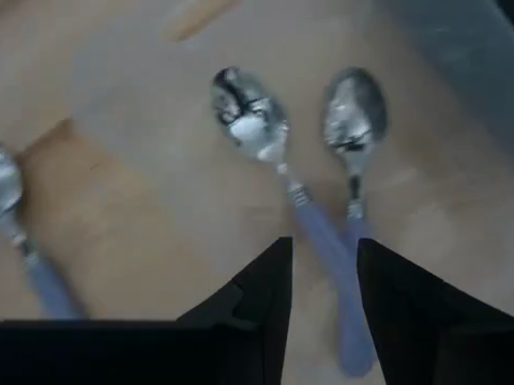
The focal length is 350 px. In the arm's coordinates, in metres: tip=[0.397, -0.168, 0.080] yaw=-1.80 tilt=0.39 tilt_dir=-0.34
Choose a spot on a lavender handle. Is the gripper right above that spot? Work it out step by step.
Lavender handle: pixel (356, 357)
Spot straight below the gripper: (310, 236)
Gap right in the picture ≈ 0.025 m
Gap up in the picture ≈ -0.067 m
Picture right, in the arm's axes = (cos(yaw), sin(yaw)) = (cos(-1.80), sin(-1.80)) = (-0.227, -0.974)
Picture up, in the arm's axes = (-sin(yaw), cos(yaw)) = (0.974, -0.227)
Move = gap right * picture right + gap up * picture up = 0.025 * (-0.227, -0.974) + (-0.067) * (0.974, -0.227) = (-0.071, -0.009) m
Goal = tip + move = (0.397, -0.168) + (-0.071, -0.009) = (0.326, -0.177) m
Length of the move = sqrt((-0.071)^2 + (-0.009)^2) = 0.072 m
Lined up (within 0.02 m)? 0.072 >= 0.02, so no
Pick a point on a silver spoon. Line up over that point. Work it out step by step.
Silver spoon: pixel (248, 110)
Spot straight below the gripper: (310, 236)
Gap right in the picture ≈ -0.032 m
Gap up in the picture ≈ 0.067 m
Picture right, in the arm's axes = (cos(yaw), sin(yaw)) = (cos(-1.80), sin(-1.80)) = (-0.227, -0.974)
Picture up, in the arm's axes = (-sin(yaw), cos(yaw)) = (0.974, -0.227)
Move = gap right * picture right + gap up * picture up = -0.032 * (-0.227, -0.974) + 0.067 * (0.974, -0.227) = (0.073, 0.016) m
Goal = tip + move = (0.397, -0.168) + (0.073, 0.016) = (0.470, -0.152) m
Length of the move = sqrt(0.073^2 + 0.016^2) = 0.075 m
Lined up to begin with (within 0.02 m)? 0.075 >= 0.02, so no
